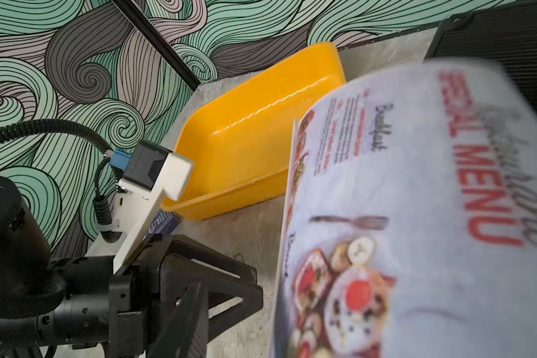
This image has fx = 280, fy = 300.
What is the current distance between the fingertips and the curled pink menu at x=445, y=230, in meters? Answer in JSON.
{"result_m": 0.063}

